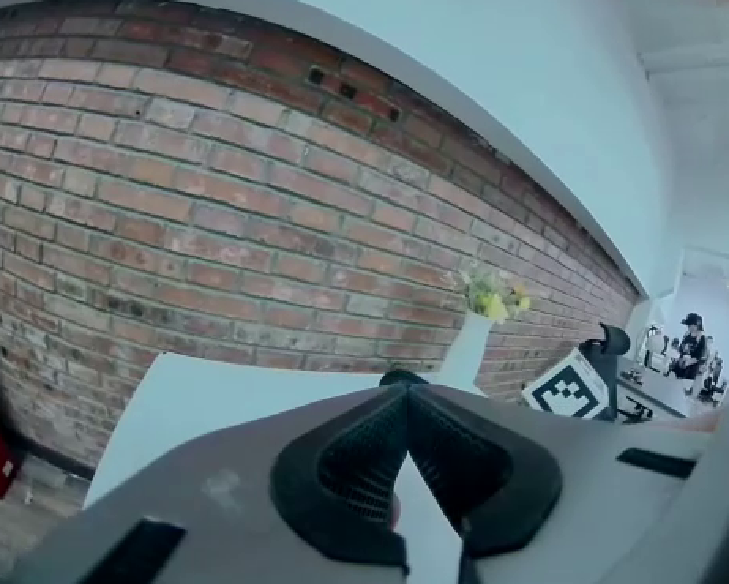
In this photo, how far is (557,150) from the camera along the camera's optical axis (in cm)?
47.5

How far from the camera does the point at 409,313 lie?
2.159 feet

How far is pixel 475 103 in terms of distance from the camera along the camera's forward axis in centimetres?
37.6

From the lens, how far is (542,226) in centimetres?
72.8

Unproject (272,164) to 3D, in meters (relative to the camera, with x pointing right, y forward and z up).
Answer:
(-0.196, 0.444, 0.256)

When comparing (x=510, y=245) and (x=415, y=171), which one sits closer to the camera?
(x=415, y=171)

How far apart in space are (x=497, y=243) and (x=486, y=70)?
0.503 m

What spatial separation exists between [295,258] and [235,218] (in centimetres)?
15.1

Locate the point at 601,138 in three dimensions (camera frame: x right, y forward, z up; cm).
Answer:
(88.4, 52.3, 57.6)

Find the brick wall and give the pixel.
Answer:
[177, 183]

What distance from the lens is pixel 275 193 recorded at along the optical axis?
465mm

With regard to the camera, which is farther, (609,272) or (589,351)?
(609,272)

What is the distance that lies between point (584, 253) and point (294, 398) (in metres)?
1.365

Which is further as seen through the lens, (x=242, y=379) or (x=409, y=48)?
(x=242, y=379)

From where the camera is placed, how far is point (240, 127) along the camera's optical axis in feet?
1.309

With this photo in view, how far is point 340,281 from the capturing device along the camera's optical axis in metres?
0.570

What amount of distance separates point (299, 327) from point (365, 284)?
0.190 metres

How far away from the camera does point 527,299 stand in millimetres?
506
